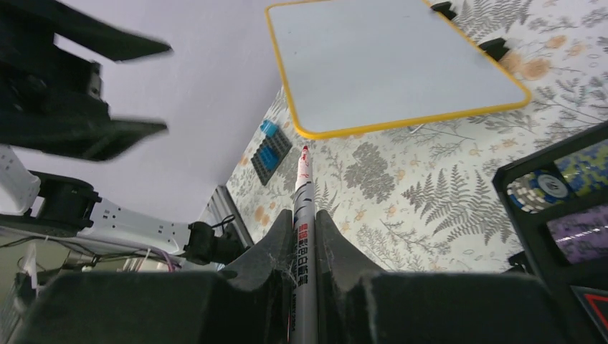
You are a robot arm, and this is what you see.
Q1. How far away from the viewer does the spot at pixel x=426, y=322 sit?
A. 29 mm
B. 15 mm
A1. A

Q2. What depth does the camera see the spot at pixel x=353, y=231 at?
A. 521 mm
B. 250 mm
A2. A

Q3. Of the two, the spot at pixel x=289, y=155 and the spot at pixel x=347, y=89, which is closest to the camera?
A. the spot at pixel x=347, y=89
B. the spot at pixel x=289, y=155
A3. A

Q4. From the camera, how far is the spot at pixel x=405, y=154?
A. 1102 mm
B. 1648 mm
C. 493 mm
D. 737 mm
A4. C

